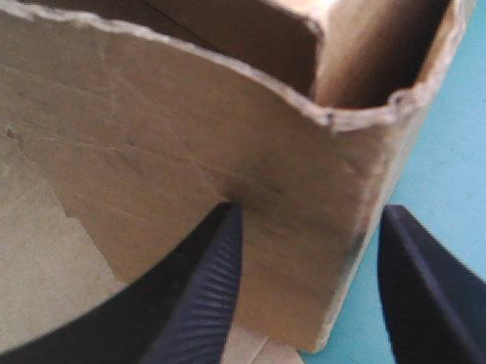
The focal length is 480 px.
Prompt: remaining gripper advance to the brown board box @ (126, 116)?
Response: 5mm

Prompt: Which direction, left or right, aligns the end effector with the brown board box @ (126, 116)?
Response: left

